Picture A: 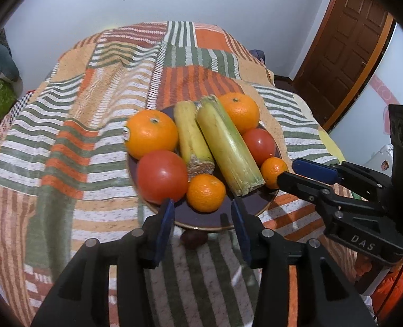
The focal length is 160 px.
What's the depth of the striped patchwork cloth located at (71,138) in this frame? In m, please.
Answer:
It's about 0.169 metres away.
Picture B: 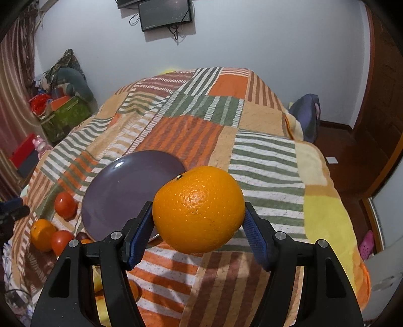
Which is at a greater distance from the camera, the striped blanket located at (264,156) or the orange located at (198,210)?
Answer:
It would be the striped blanket.
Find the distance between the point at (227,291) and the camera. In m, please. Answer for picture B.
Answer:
About 0.121 metres from the camera.
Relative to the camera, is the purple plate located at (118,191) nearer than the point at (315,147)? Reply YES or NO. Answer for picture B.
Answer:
YES
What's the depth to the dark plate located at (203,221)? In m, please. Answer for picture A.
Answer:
The dark plate located at (203,221) sits about 0.146 metres away.
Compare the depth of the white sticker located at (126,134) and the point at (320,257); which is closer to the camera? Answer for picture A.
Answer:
The point at (320,257) is nearer the lens.
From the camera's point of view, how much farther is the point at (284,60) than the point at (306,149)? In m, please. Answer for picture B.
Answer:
0.659 metres behind.
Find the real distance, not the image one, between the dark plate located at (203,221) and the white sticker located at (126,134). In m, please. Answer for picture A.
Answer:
Approximately 0.115 metres.
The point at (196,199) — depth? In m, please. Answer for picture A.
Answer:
The point at (196,199) sits about 0.143 metres away.
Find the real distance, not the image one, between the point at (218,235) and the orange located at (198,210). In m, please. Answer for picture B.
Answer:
Looks like 0.020 metres.
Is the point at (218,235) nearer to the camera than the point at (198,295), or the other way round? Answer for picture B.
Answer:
Pretty sure it's the point at (218,235).
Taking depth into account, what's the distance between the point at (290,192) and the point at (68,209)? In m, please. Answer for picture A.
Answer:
~0.232 metres
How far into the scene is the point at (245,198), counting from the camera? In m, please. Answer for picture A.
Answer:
0.173 metres, roughly.
